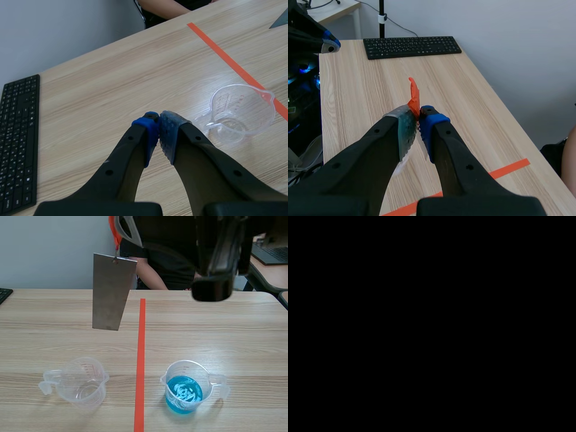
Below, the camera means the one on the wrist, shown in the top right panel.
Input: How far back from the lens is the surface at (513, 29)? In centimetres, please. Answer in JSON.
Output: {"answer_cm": 76.6}
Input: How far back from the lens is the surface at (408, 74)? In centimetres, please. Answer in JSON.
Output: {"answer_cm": 65.6}
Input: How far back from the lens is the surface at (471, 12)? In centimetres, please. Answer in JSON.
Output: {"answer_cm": 77.4}
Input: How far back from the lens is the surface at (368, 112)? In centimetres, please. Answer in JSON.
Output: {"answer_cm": 51.9}
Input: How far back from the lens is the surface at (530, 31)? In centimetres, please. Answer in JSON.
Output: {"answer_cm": 75.3}
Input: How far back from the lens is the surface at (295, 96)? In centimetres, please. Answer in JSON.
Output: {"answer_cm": 101.4}
